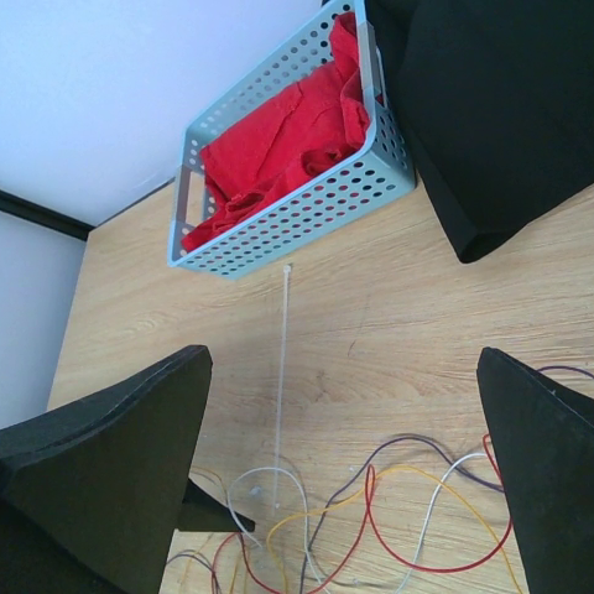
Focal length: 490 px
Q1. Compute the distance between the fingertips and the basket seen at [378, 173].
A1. About 0.292 m.

